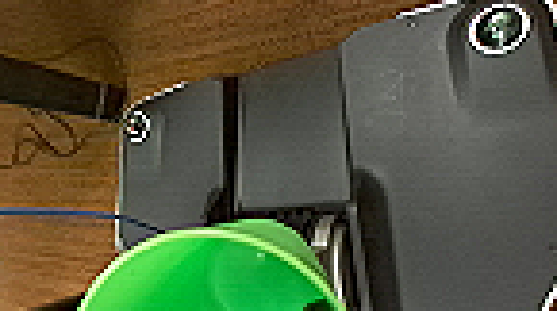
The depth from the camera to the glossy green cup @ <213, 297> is 171 millimetres.
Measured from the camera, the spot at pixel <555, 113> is 340 millimetres away.
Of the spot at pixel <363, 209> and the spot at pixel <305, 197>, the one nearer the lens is the spot at pixel <363, 209>.
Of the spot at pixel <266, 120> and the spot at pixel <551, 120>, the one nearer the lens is the spot at pixel <551, 120>.
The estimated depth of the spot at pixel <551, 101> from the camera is 343 millimetres.
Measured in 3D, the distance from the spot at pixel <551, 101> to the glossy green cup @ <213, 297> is 368 millimetres.
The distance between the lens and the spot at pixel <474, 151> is 369 millimetres.
